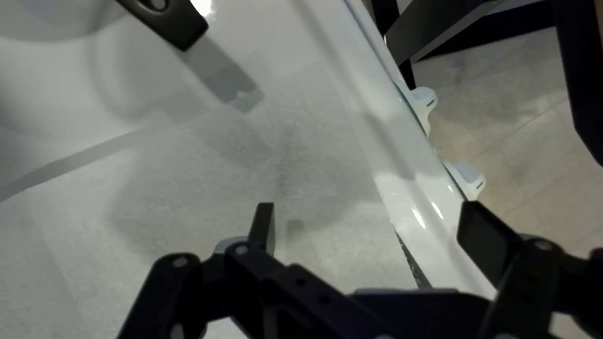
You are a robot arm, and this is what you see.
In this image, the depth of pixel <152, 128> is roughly nine inches.
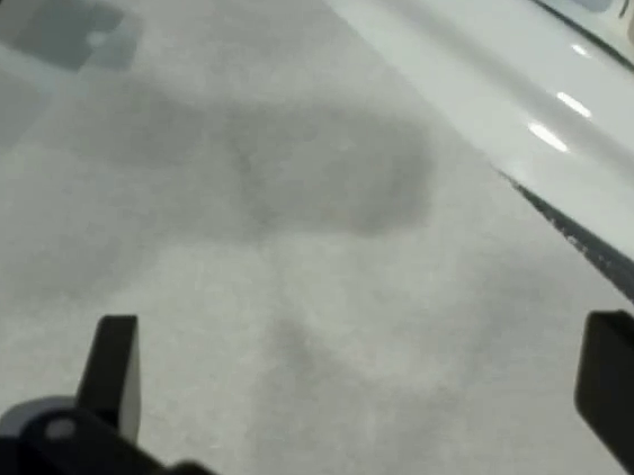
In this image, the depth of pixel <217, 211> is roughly ten inches.
